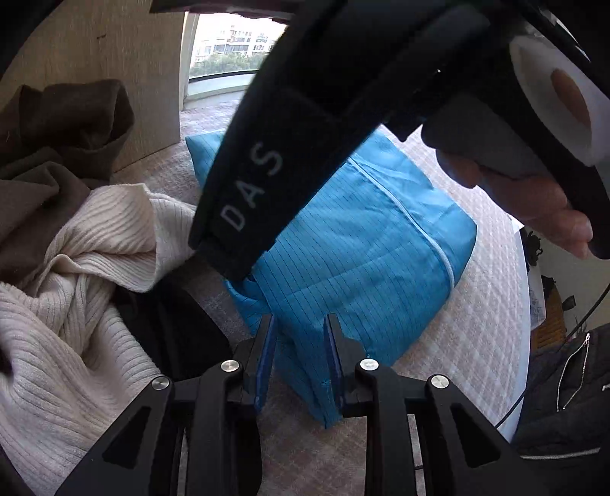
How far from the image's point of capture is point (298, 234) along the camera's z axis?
0.480 feet

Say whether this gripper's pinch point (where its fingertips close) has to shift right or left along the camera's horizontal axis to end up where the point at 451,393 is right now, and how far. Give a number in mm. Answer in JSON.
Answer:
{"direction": "right", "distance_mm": 48}

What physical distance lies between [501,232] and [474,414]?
455mm

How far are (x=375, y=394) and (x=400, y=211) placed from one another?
0.541 ft

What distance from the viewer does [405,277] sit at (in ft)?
0.49

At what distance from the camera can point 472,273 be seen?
0.22 meters

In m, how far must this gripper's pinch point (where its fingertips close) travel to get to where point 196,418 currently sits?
0.09

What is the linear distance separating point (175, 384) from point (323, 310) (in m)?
0.08

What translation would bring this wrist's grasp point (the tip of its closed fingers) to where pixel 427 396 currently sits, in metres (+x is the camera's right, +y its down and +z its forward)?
(0.042, 0.011, -0.071)

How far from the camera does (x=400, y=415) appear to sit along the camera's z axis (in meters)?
0.05

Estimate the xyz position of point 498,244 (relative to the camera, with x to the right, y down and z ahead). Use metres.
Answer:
(0.337, -0.023, 0.297)

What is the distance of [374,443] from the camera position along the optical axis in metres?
0.04

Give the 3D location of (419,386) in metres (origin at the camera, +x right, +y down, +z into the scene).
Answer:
(0.041, 0.044, 0.065)

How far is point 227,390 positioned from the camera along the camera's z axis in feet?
0.21

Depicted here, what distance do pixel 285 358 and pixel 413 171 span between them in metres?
0.25

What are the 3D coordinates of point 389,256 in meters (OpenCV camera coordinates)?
(0.060, -0.002, 0.154)

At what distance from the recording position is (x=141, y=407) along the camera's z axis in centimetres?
5.0

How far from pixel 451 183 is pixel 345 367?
39.8cm

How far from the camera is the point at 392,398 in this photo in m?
0.06

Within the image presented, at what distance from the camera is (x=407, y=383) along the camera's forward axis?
0.07 meters

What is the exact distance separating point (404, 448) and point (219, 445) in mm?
46
